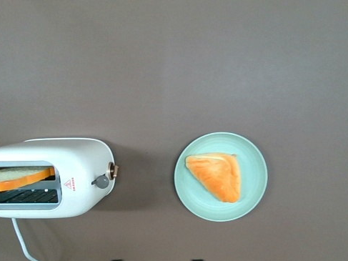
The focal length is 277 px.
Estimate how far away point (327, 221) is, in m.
0.62
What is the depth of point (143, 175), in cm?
62.5
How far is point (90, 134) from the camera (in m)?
0.61
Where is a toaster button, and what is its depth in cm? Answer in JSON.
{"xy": [101, 181], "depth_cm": 49.2}
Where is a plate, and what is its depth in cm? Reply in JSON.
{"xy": [254, 187], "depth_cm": 60.0}
